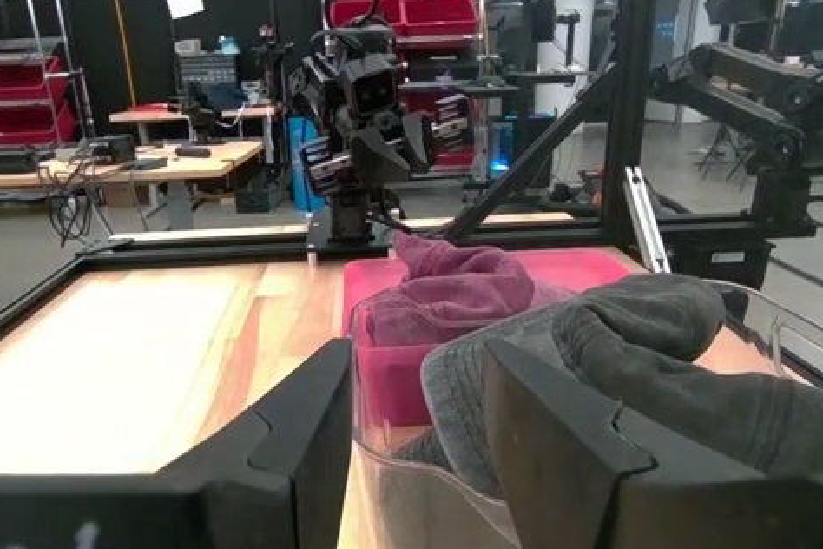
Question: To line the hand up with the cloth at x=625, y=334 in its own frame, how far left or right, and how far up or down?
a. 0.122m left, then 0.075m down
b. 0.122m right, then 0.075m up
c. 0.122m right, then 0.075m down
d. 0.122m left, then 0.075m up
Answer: c.

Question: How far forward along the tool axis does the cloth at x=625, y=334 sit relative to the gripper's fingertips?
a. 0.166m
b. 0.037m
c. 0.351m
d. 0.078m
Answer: a.

